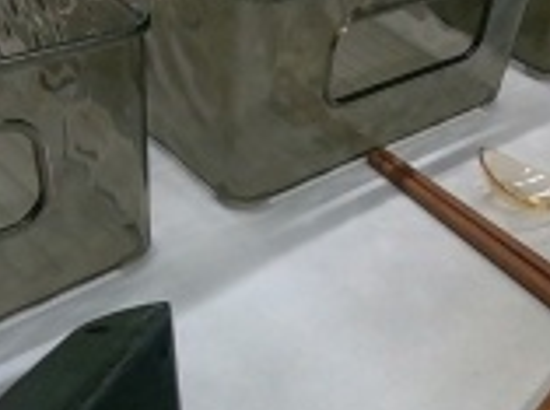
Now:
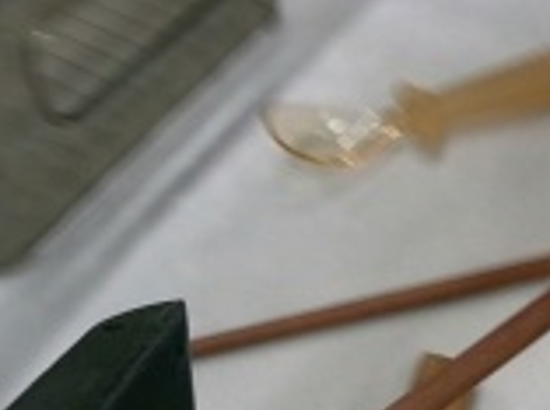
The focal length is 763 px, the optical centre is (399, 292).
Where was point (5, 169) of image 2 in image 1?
[280, 120]
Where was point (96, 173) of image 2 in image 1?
[331, 159]
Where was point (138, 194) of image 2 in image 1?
[357, 186]
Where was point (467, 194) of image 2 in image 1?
out of view
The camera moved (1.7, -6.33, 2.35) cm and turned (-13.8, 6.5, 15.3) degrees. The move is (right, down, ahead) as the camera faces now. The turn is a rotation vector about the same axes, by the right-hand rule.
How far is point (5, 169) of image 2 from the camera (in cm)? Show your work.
In image 1: (280, 120)
Lens distortion: small
With the camera's turn undone = (280, 120) rotated by (13.8, -6.5, -15.3) degrees = (103, -39)
Disparity in y = -39 - 169 = -208 px
Pixels from centre = -39 - 292 = -331 px
Depth = (focal length · move down - pixels from centre · move ahead) / disparity = (763 · (-6.33) - (-331) · 2.35) / (-208) = (-4829.79 - (-777.85)) / (-208) = -4051.94 / (-208) = 19.5 cm
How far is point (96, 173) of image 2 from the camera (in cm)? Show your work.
In image 1: (331, 159)
Lens distortion: small
With the camera's turn undone = (331, 159) rotated by (13.8, -6.5, -15.3) degrees = (173, -8)
Disparity in y = -8 - 173 = -181 px
Pixels from centre = -8 - 292 = -300 px
Depth = (focal length · move down - pixels from centre · move ahead) / disparity = (763 · (-6.33) - (-300) · 2.35) / (-181) = (-4829.79 - (-705)) / (-181) = -4124.79 / (-181) = 22.8 cm
